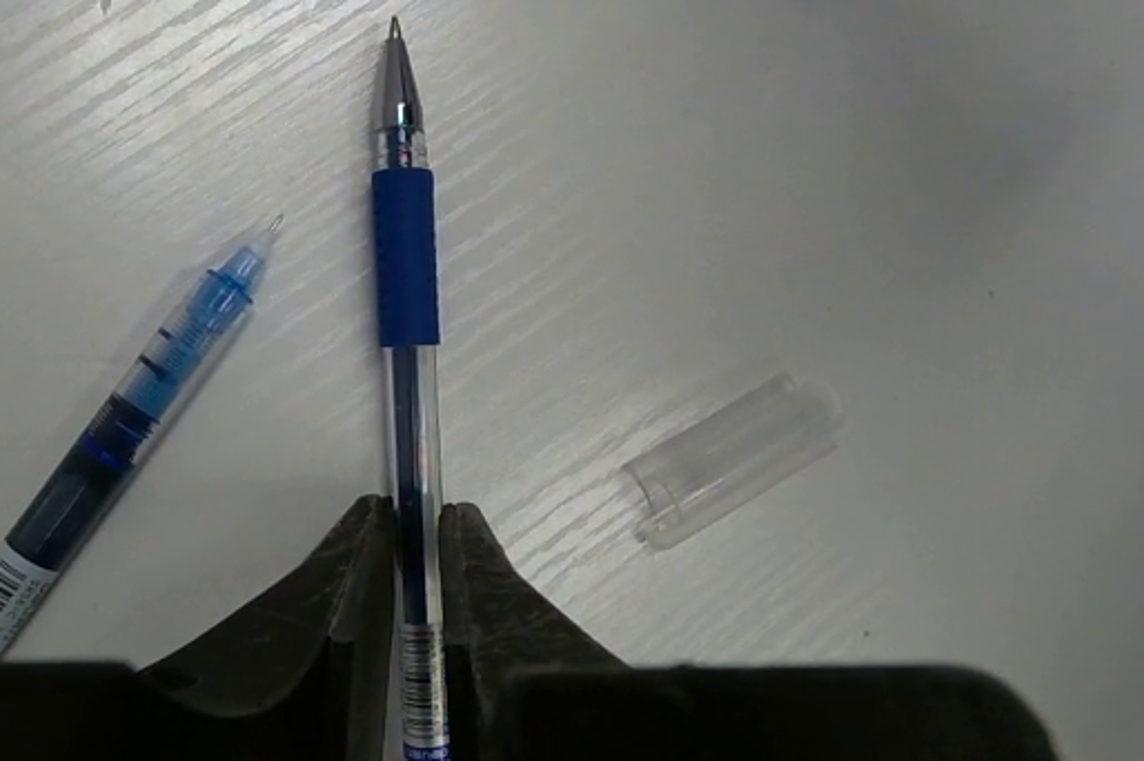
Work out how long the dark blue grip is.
Probably 2.9 cm.

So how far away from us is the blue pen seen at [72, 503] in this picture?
It's about 13.3 cm away.

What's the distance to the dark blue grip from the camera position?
I'd say 14.2 cm.

